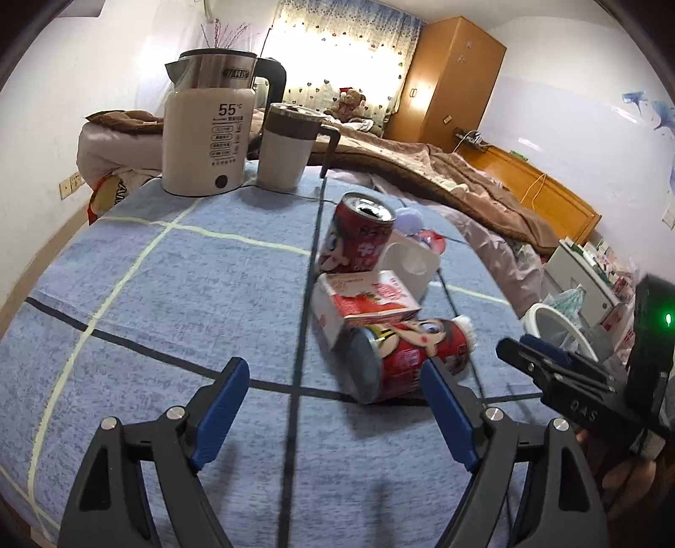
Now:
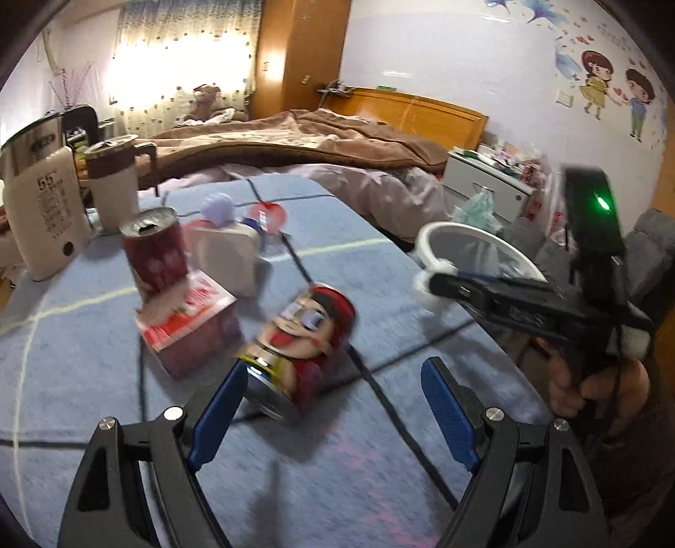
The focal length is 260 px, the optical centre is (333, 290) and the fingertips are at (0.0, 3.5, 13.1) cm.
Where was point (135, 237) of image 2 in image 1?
[363, 214]
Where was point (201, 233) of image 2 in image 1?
[399, 238]
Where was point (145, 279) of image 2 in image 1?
[346, 254]
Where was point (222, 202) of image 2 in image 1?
[417, 219]
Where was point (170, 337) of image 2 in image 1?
[357, 313]
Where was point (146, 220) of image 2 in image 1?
[364, 204]
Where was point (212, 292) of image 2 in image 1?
[401, 294]
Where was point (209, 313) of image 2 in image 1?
[396, 310]
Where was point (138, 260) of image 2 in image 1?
[354, 236]
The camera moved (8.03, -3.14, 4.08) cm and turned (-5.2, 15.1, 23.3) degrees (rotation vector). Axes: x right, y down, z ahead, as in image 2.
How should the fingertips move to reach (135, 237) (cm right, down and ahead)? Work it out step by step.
Match in image 1: (363, 214)
Lens distortion: too large to triangulate
Depth: about 13.7 cm
Right of the camera: about -13.5 cm
Down from the camera: about -3.6 cm
From the fingertips = (right, down, depth) - fingertips = (-13.5, -3.6, 13.7) - (0.0, 3.5, 13.1) = (-13.5, -7.1, 0.6) cm
Would the fingertips close on that exact spot? no
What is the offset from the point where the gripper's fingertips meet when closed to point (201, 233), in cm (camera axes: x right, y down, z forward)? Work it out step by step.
Match in image 1: (399, 238)
Lens distortion: too large to triangulate
Depth: about 19.1 cm
Right of the camera: about -10.8 cm
Down from the camera: about -4.6 cm
From the fingertips = (right, down, depth) - fingertips = (-10.8, -4.6, 19.1) - (0.0, 3.5, 13.1) = (-10.8, -8.1, 6.0) cm
Would the fingertips close on that exact spot? no
